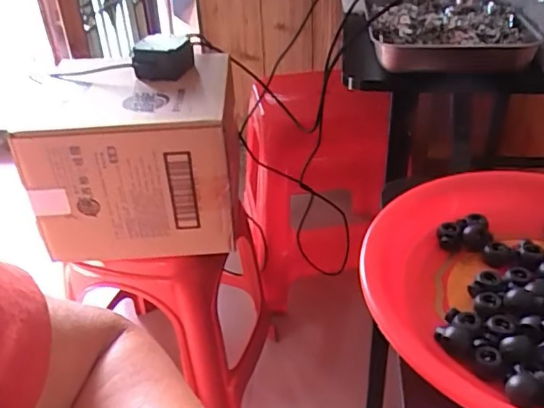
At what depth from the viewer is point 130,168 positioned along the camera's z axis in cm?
76.2

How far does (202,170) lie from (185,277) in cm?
20.9

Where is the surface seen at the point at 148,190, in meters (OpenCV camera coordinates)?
(-0.171, -0.019, 0.781)

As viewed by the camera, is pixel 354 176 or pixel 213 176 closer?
pixel 213 176

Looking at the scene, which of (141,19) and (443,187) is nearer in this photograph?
(443,187)

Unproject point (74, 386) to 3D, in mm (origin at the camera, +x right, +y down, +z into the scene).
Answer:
(-104, 96, 300)

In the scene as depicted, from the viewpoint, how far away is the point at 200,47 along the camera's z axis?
94.0 centimetres

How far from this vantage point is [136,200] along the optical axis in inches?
31.16

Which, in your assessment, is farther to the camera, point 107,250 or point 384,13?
point 107,250

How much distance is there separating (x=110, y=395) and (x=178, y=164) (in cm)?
49.8

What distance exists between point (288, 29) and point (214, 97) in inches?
31.72

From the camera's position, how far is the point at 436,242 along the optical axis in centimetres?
38.7

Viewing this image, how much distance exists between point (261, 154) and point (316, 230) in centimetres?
21.0

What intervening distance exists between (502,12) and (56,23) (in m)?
0.996

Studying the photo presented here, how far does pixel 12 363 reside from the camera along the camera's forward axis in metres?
0.246

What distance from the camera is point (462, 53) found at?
2.103ft

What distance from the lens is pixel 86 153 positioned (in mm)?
746

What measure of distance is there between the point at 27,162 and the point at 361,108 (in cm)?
60.3

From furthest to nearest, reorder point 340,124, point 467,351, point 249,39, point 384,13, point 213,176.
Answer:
point 249,39
point 340,124
point 213,176
point 384,13
point 467,351

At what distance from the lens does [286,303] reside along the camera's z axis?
1.276 m

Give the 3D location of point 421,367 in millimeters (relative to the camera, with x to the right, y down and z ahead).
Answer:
(78, 85, 290)

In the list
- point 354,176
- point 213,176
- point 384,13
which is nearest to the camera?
point 384,13

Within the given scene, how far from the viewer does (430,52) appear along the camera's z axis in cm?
62.5
